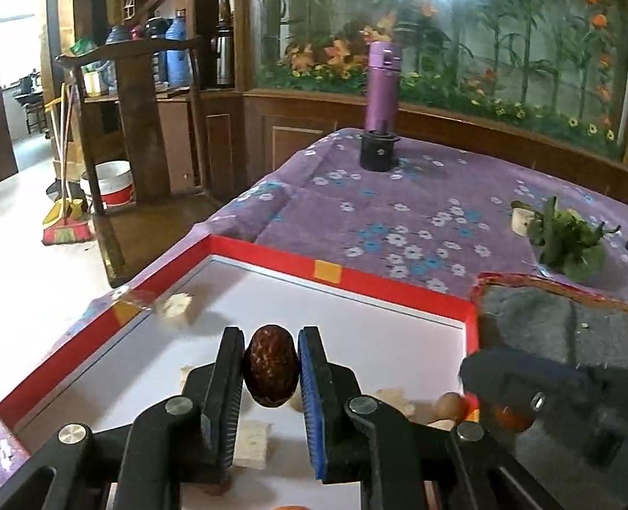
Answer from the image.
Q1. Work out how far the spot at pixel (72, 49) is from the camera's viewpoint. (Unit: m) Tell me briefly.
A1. The spot at pixel (72, 49) sits about 1.33 meters away.

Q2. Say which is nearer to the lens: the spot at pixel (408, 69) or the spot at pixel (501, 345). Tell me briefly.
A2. Going with the spot at pixel (501, 345).

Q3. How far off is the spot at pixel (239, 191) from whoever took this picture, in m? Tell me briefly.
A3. Close to 1.65 meters.

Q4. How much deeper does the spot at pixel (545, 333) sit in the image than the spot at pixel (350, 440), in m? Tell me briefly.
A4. 0.20 meters more distance.

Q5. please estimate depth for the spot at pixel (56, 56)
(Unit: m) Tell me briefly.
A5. Roughly 1.43 meters from the viewpoint.

